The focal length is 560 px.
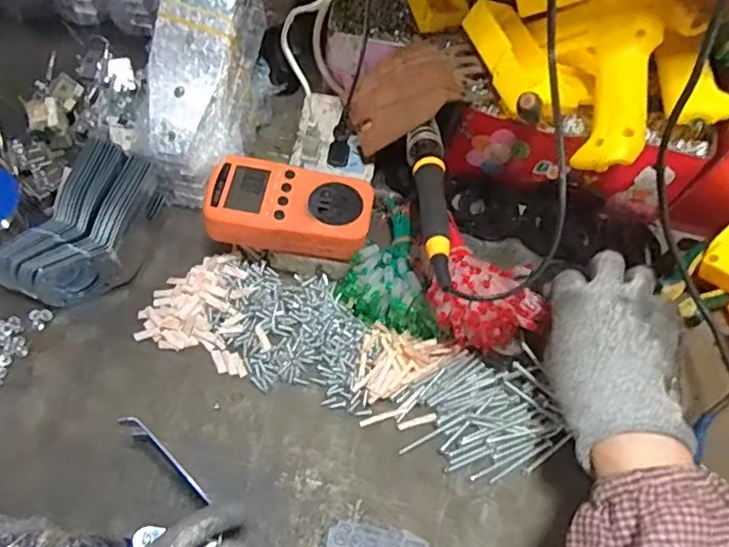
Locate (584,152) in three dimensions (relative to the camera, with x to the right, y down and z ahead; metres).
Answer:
(0.172, -0.095, 0.475)

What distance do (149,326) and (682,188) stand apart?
46.3cm

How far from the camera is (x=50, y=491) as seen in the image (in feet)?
1.180

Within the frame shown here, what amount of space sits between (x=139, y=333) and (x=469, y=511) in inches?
10.94

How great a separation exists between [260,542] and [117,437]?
5.01 inches

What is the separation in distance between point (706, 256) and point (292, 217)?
1.128 feet

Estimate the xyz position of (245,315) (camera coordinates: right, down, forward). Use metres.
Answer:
(-0.097, 0.034, 0.438)

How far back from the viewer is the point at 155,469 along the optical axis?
0.371 metres

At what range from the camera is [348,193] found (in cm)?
44.8

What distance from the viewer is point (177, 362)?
415 mm

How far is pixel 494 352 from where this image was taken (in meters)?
0.453

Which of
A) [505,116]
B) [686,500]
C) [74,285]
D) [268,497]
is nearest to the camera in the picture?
[686,500]

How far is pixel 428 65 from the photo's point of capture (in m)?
0.495

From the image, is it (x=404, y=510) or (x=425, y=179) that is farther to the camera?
(x=425, y=179)

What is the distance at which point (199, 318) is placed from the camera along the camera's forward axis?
0.428 metres

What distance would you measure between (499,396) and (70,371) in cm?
32.8

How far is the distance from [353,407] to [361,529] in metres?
0.086

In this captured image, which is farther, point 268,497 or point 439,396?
point 439,396

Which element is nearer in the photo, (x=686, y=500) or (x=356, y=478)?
(x=686, y=500)

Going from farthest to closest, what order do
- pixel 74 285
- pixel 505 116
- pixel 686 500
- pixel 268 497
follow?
pixel 505 116 → pixel 74 285 → pixel 268 497 → pixel 686 500

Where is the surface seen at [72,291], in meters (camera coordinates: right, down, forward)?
(-0.232, 0.014, 0.418)

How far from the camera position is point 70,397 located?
0.389 m

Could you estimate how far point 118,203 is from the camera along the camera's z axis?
424mm
